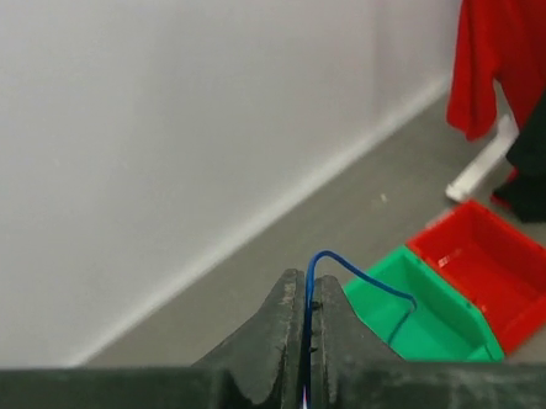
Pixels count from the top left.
1. pixel x=31, y=154 further than 200 cm from cam
No
2. Estimate the true distance between pixel x=451, y=307 and pixel x=136, y=117. Report lengths in cm. Roughly is fine.
Best guess: 47 cm.
3. How far does pixel x=152, y=43 lie from the point of view of this shot (cm)? Roughly is fine.
Around 68 cm.
4. So is pixel x=141, y=314 further from the camera than 200 cm, would you say?
No
